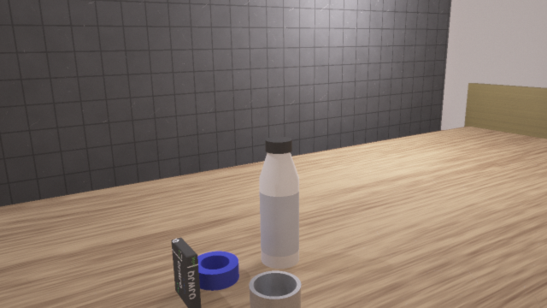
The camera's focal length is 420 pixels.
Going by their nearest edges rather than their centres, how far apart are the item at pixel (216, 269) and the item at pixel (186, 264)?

Approximately 1 cm.

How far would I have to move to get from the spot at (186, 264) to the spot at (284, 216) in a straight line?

Approximately 12 cm.

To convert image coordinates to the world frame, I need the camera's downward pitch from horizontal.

Approximately 14 deg.

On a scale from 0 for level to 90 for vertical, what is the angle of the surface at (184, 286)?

Approximately 90 deg.

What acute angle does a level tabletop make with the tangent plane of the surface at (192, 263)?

Approximately 90 deg.

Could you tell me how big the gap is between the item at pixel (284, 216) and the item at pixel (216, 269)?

Approximately 3 cm.

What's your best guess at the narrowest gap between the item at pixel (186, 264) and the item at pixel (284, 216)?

Approximately 10 cm.

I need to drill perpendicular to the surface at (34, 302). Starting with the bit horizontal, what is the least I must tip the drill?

Approximately 90 deg.

